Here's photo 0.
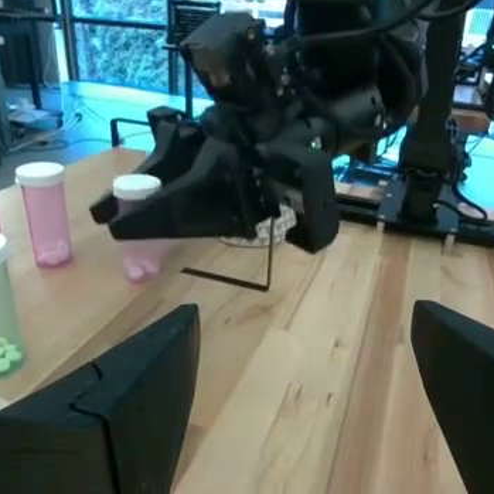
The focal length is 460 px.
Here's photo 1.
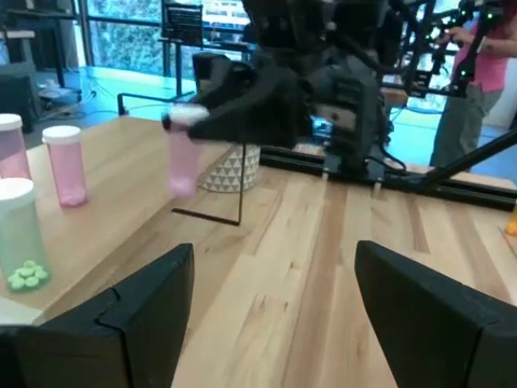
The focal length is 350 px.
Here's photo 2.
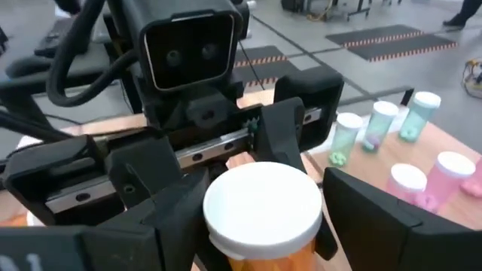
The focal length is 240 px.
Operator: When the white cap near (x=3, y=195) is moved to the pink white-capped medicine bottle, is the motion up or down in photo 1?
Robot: up
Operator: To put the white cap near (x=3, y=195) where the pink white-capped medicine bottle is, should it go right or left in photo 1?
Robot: right
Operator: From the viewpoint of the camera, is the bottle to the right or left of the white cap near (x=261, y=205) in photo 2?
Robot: right
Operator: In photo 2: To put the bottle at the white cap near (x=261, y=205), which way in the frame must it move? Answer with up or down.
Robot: down
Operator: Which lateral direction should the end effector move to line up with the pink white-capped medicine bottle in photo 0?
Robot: left
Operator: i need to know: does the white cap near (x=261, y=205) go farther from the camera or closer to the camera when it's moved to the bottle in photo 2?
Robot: farther
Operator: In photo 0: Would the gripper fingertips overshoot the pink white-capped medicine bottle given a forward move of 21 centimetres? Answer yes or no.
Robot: yes
